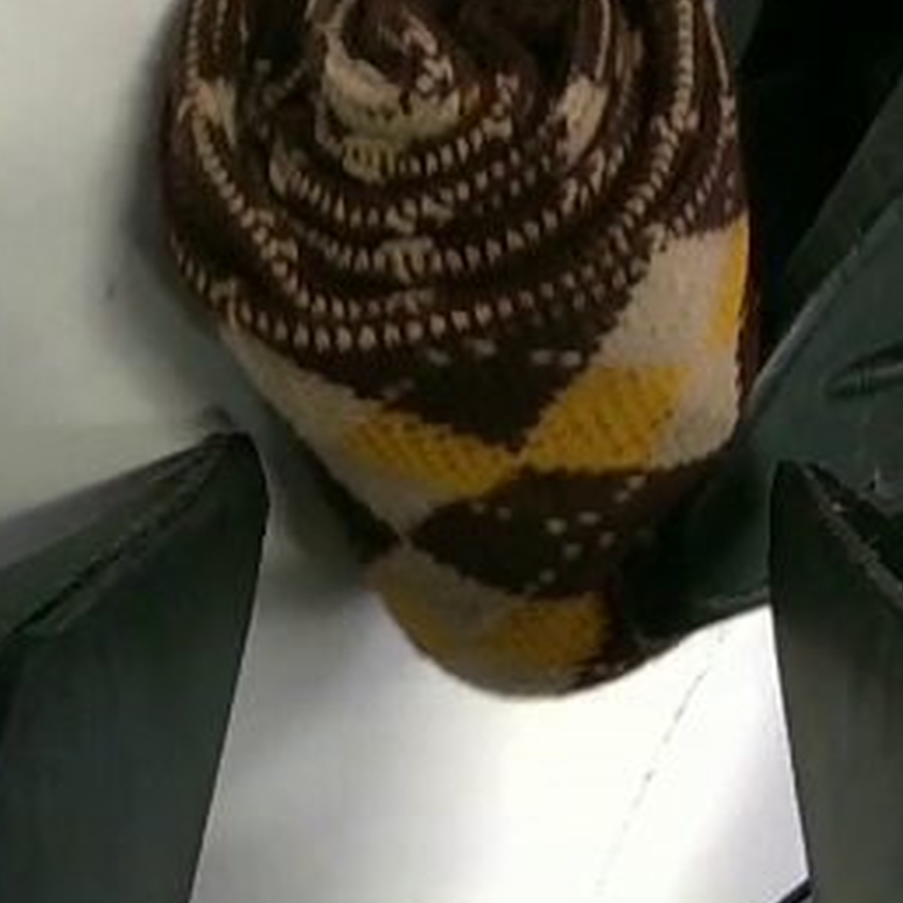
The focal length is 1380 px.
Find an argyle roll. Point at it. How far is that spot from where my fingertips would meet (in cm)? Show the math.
Where the fingertips would meet: at (507, 483), depth ≈ 14.9 cm
Argyle roll: at (453, 187), depth ≈ 11.8 cm
Forward = object depth − fingertip depth = 11.8 − 14.9 = -3.1 cm
Right of the fingertips ≈ -0.3 cm
Down from the fingertips ≈ -2.9 cm
Total distance = √(forward² + right² + down²) = √((-3.1)² + (-0.3)² + (-2.9)²) = 4.3 cm
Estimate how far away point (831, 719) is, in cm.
11.2
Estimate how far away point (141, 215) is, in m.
0.137
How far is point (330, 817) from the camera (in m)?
0.181
